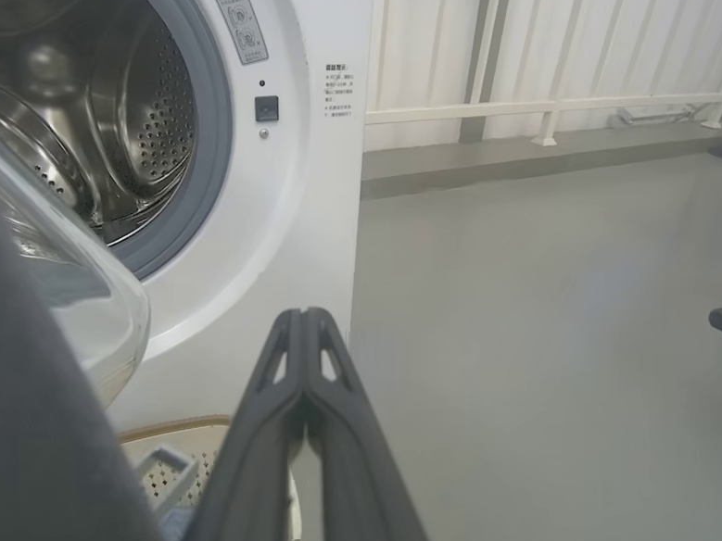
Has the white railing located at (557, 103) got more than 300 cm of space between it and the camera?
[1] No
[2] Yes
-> [1]
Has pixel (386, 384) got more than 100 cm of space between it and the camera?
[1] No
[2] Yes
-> [1]
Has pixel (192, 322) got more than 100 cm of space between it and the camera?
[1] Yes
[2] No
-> [2]
